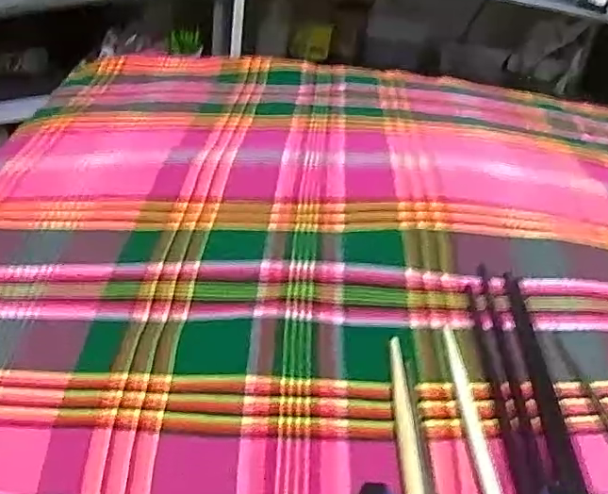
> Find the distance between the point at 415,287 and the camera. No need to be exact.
~30 cm
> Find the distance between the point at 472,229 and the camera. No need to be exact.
~34 cm
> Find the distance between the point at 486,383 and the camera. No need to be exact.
~24 cm
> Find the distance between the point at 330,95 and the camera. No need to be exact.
~51 cm
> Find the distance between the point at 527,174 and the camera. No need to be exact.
~40 cm
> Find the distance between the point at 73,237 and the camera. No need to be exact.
~33 cm
